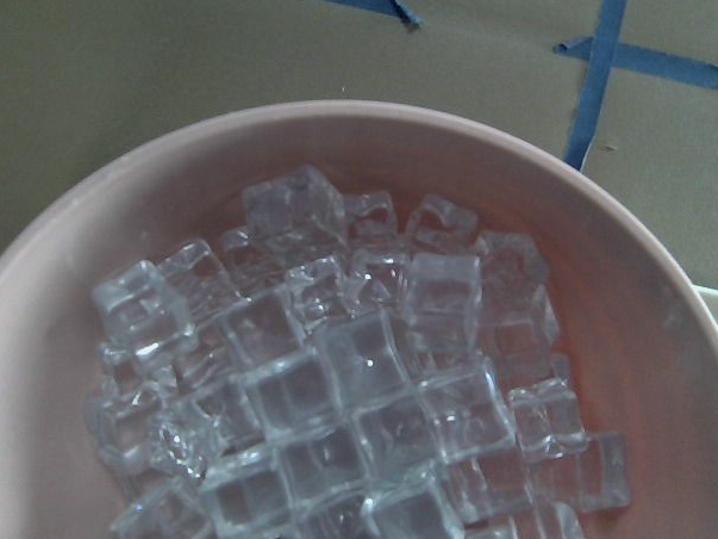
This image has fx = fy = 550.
Q1. Can you tell me whether point <1, 99> or point <376, 423> is closer to the camera?
(A) point <376, 423> (B) point <1, 99>
A1. (A) point <376, 423>

Q2. Depth estimate for point <101, 214>, please.
(A) 6.2 centimeters (B) 28.9 centimeters (C) 13.4 centimeters
A2. (C) 13.4 centimeters

Q3. What's the distance from my viewpoint to point <488, 423>?
(A) 25.9 centimeters (B) 16.3 centimeters (C) 41.1 centimeters
A3. (B) 16.3 centimeters

Q4. How far is point <63, 7> from where the picture was taken?
(A) 10.3 centimeters (B) 47.3 centimeters (C) 4.8 centimeters (D) 22.1 centimeters
A4. (D) 22.1 centimeters

Q5. Is point <229, 60> less than 38 centimeters out from the lens?
(A) No (B) Yes
A5. (B) Yes

Q6. does the camera sit more than 10 centimeters from point <462, 4>
(A) Yes (B) No
A6. (A) Yes

